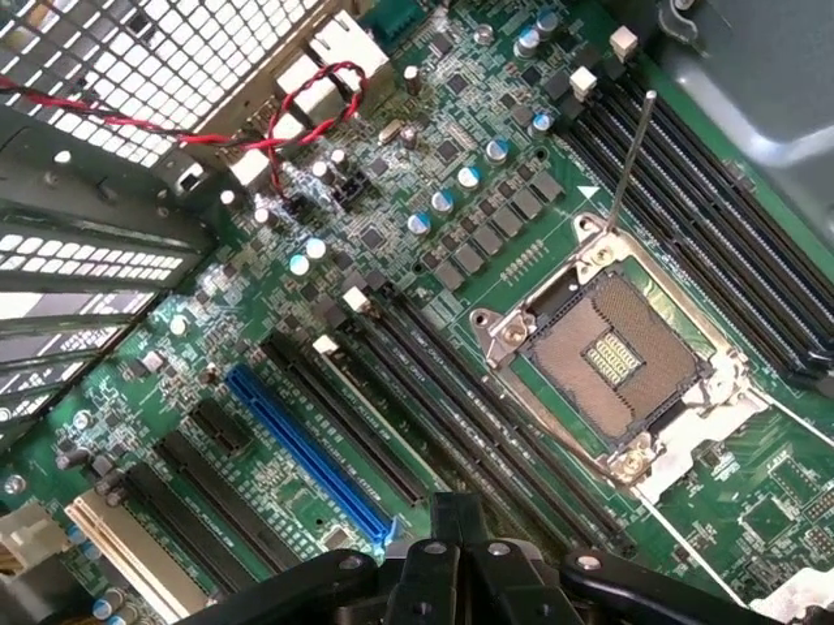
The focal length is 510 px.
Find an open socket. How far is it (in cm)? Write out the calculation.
Position in the image: (613, 353)
Edges: (543, 428), (688, 296)
Size in the image = sqrt((688 - 543)^2 + (428 - 296)^2) = 196 px
Real size ≈ 7.8 cm
Depth = focal length * real size / size in the image = 510 * 7.8 / 196 = 20.3 cm
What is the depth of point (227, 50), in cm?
15.4
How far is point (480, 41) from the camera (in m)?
0.202
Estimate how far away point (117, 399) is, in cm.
21.5
